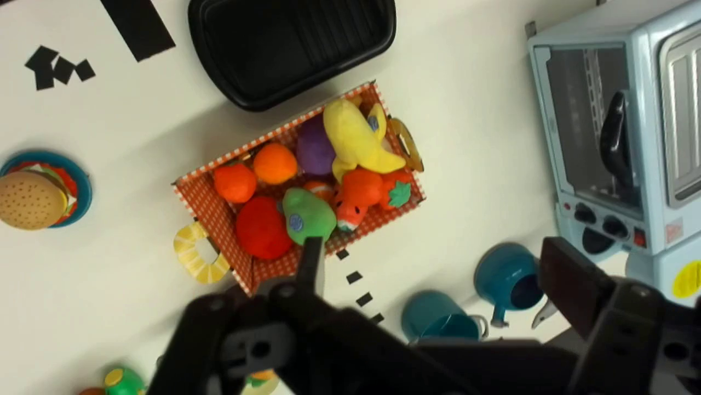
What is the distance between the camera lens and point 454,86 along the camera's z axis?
2.000ft

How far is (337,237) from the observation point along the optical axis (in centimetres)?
54.0

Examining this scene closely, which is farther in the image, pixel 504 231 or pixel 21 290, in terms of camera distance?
pixel 504 231

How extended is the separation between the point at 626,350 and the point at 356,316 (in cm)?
5.8

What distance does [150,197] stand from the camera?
20.84 inches

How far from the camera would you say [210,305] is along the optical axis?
0.106 meters

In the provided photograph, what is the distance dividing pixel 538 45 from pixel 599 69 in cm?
10.3

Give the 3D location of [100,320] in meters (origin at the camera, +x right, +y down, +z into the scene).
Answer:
(-0.352, 0.169, 0.561)

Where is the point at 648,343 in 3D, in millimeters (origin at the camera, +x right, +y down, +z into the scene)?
(64, 31, 87)

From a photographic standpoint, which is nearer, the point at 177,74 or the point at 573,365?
the point at 573,365

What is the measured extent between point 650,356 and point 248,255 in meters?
0.510

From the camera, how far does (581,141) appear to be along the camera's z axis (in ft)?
1.992

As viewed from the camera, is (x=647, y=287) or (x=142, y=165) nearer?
(x=647, y=287)

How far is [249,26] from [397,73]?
0.210 metres

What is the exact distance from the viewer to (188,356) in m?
0.090

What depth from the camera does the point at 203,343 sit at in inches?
3.69

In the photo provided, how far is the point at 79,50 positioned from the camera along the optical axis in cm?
46.1

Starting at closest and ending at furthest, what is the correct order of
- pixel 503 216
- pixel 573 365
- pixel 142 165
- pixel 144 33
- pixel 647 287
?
pixel 573 365 < pixel 647 287 < pixel 144 33 < pixel 142 165 < pixel 503 216

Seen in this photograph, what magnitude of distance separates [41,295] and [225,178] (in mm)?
294

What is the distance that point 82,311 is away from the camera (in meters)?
0.550

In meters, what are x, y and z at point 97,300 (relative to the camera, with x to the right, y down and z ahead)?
(-0.350, 0.138, 0.551)

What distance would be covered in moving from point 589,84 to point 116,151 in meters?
0.622

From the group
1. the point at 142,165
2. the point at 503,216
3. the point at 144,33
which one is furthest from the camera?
the point at 503,216
